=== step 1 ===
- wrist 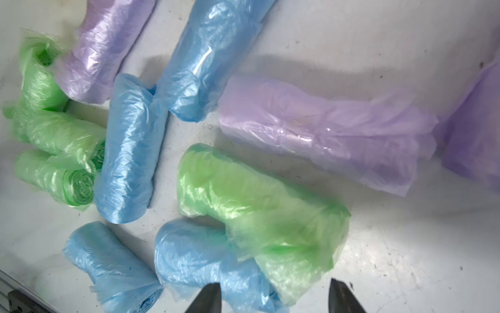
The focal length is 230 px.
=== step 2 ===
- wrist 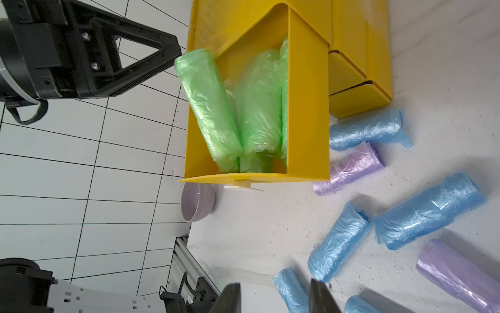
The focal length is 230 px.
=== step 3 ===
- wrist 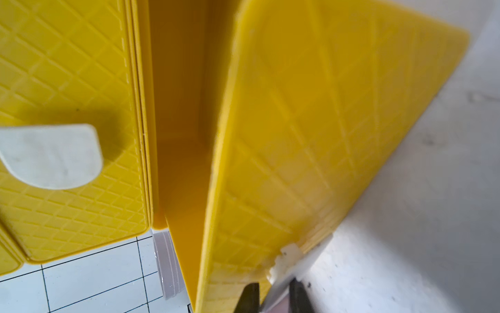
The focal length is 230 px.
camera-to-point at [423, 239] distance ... 0.077 m
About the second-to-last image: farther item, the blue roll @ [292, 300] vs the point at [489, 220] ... the blue roll @ [292, 300]
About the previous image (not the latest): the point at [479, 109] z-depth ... 0.230 m
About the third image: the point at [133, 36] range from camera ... 0.103 m
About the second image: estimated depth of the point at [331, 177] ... 0.330 m
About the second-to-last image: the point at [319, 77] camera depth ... 0.205 m
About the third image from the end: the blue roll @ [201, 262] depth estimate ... 0.153 m
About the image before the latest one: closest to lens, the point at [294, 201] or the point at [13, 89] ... the point at [13, 89]
